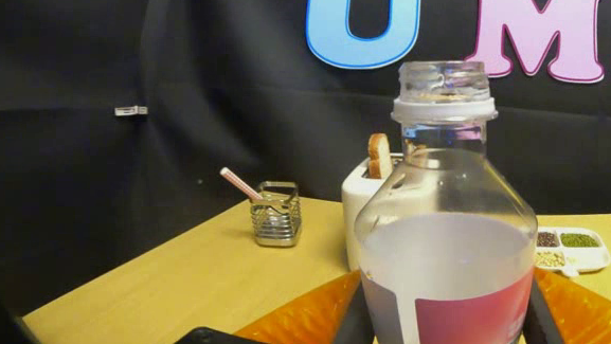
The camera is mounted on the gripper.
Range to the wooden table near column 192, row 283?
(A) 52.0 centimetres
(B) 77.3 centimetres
(A)
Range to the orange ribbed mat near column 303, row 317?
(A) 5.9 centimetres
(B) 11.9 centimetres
(B)
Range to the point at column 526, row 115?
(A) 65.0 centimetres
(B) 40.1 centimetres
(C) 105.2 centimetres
(A)
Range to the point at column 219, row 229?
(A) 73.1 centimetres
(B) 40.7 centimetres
(A)
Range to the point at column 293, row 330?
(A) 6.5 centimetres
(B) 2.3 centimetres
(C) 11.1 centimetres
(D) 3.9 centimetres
(C)
